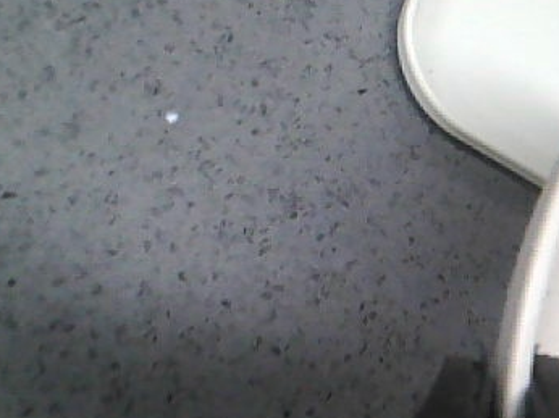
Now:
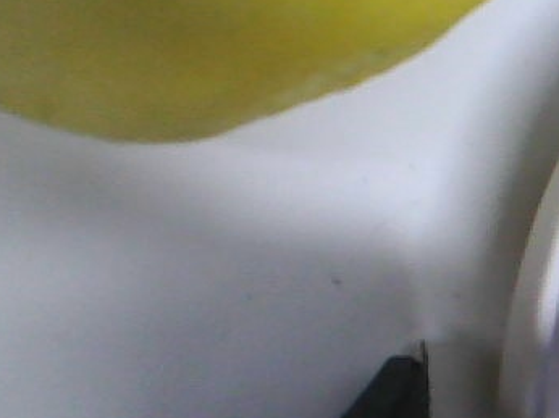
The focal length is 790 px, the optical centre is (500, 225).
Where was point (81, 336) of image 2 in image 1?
out of view
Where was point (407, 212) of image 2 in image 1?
out of view
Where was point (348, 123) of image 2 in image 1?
out of view
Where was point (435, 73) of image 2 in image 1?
out of view
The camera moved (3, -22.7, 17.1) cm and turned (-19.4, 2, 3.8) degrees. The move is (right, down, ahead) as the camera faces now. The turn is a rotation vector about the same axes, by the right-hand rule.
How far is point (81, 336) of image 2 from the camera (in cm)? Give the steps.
In image 1: out of view, so can't triangulate
Depth by eye ~ 10.3 cm
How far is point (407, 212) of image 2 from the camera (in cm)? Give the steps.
In image 1: out of view, so can't triangulate
Depth by eye ~ 13.5 cm
